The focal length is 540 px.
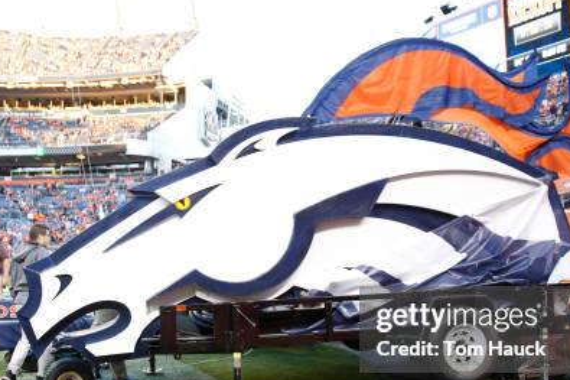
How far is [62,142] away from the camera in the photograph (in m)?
50.8

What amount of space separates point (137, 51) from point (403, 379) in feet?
198

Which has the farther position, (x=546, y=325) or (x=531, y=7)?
(x=531, y=7)

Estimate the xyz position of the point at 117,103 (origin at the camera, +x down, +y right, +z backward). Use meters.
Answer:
(-8.97, -17.52, -56.98)

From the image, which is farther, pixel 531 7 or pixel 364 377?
pixel 531 7

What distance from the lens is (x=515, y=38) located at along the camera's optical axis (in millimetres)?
36652

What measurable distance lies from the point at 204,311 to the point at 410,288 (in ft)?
7.66

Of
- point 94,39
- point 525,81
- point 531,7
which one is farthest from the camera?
point 94,39

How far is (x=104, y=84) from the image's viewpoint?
54.3m

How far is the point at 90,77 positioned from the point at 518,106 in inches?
2076

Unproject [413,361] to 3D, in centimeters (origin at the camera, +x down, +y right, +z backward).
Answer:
(181, 135, -554)

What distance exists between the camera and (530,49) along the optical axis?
3506cm

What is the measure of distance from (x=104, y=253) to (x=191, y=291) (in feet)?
3.19

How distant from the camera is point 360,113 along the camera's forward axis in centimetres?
722

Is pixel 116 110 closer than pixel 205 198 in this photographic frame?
No

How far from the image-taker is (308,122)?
632 cm

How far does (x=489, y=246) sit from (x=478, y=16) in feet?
133

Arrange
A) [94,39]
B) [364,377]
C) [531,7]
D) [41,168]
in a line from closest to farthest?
[364,377]
[531,7]
[41,168]
[94,39]

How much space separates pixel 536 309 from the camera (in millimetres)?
5573

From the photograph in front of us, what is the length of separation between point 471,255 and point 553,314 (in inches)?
40.2

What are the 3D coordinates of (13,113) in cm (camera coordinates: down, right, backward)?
(-747, -2679, -5358)

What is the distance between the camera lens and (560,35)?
33.5 metres

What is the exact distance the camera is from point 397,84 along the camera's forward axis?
7.42 metres
